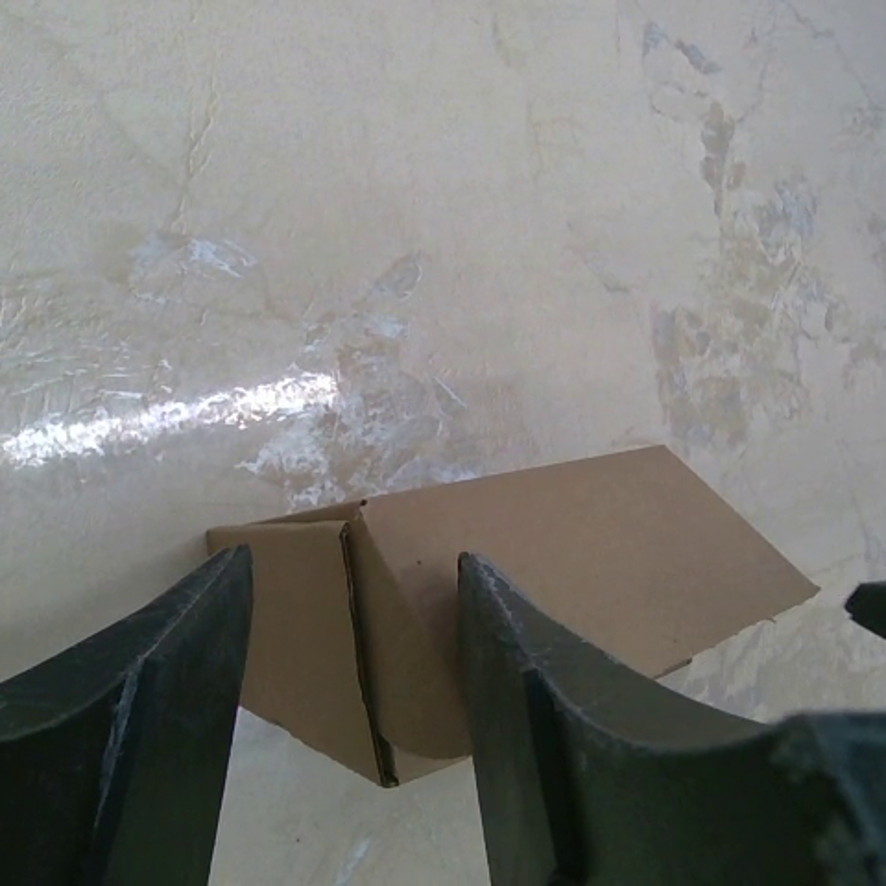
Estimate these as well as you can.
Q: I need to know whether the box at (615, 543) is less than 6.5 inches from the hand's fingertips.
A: yep
